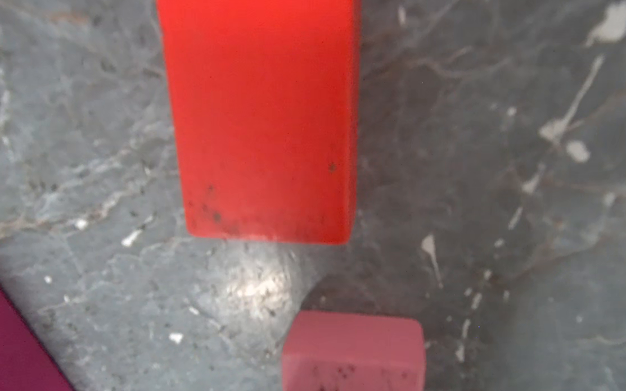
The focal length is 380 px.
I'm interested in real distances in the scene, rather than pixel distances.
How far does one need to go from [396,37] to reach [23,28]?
0.243 feet

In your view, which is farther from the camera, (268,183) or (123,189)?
(123,189)

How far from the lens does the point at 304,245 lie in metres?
0.085

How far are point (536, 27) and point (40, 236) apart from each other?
116 mm

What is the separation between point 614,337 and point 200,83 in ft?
0.319

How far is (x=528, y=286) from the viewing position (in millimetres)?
77

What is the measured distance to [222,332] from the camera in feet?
0.316

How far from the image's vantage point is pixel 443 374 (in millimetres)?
86

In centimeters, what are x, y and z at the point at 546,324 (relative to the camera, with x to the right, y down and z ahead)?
(5.3, 2.7, 7.8)

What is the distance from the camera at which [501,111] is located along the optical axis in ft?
0.226

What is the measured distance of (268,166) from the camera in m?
0.066

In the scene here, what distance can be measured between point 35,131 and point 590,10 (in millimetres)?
112

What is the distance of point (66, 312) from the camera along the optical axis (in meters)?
0.105

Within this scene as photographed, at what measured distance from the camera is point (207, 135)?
67 millimetres

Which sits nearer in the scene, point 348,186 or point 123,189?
point 348,186

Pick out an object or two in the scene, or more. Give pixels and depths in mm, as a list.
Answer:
- pink block [353,361]: 74 mm
- red block [260,59]: 62 mm

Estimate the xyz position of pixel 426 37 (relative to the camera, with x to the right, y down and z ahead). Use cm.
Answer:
(2.1, -2.7, 6.8)
